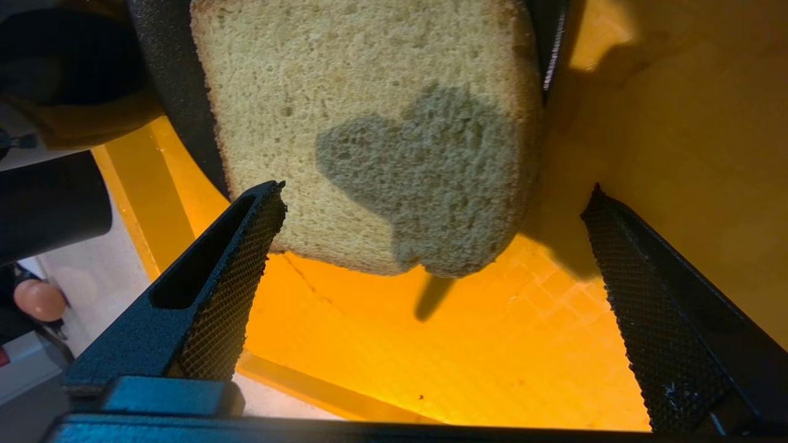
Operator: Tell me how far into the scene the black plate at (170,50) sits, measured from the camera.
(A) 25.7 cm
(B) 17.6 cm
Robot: B
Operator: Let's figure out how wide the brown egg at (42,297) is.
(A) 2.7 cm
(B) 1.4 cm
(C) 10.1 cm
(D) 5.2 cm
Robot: D
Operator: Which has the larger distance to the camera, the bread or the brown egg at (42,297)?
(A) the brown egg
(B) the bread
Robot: A
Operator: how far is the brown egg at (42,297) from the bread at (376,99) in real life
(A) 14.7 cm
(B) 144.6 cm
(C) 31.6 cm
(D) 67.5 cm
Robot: D
